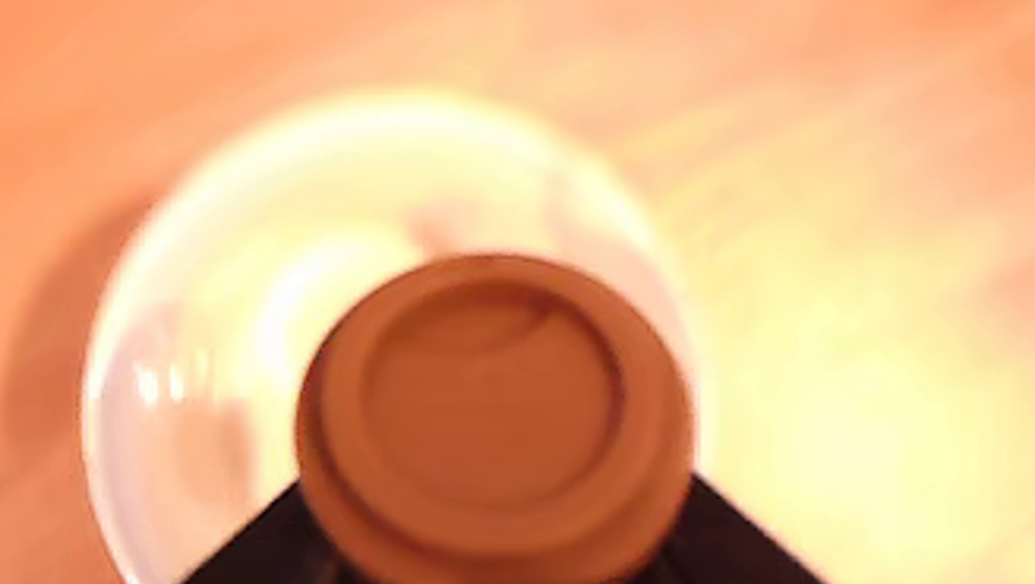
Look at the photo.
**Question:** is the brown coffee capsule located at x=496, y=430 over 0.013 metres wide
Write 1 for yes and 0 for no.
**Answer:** 1

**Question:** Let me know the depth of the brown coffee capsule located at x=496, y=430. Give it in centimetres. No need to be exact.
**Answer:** Depth: 9 centimetres.

